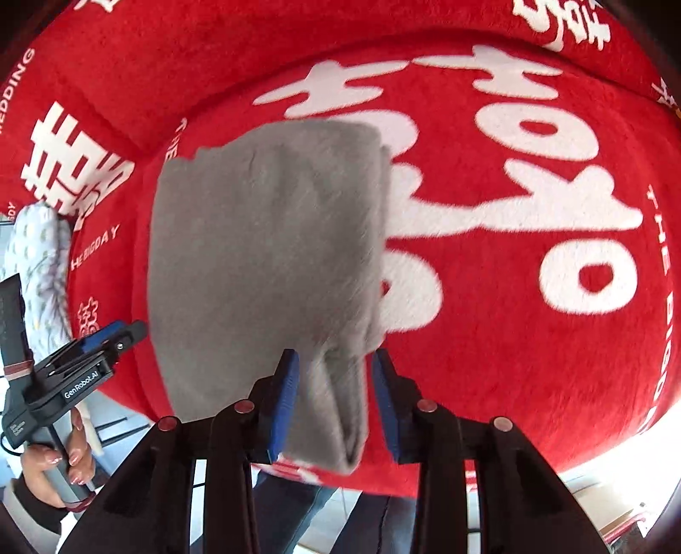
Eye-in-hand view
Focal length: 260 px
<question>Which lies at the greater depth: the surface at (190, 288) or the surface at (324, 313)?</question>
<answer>the surface at (190, 288)</answer>
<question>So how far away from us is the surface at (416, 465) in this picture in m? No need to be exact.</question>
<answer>about 0.19 metres</answer>
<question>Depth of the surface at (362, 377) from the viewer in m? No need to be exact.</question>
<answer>about 0.17 metres</answer>
